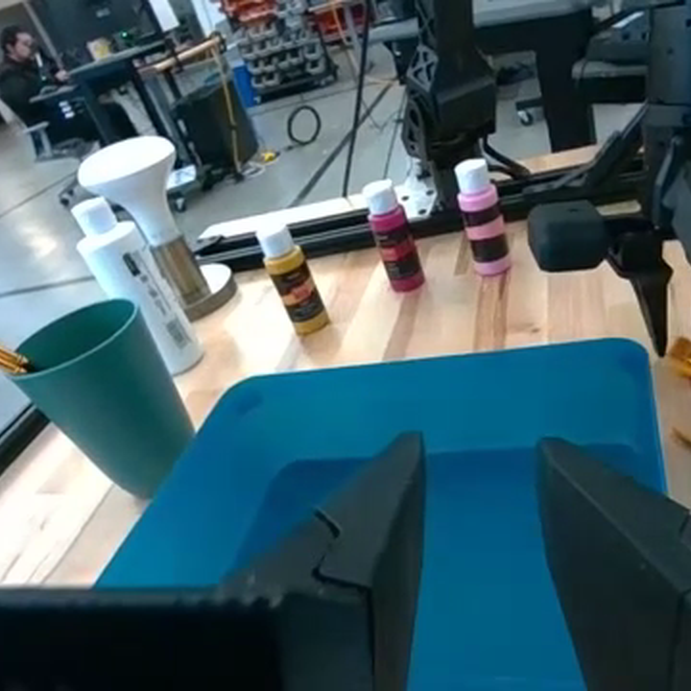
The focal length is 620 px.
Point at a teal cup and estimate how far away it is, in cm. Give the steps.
Location: (100, 386)
Edge pixels: (69, 437), (156, 350)
Apparent size = √((156 − 69)² + (437 − 350)²) = 123 px
True size ≈ 7.3 cm
Distance from the camera = focal length × true size ÷ apparent size = 620 × 7.3 ÷ 123 = 36.8 cm
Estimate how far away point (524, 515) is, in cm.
33.4
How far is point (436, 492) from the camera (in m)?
0.364
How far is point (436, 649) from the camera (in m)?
0.285
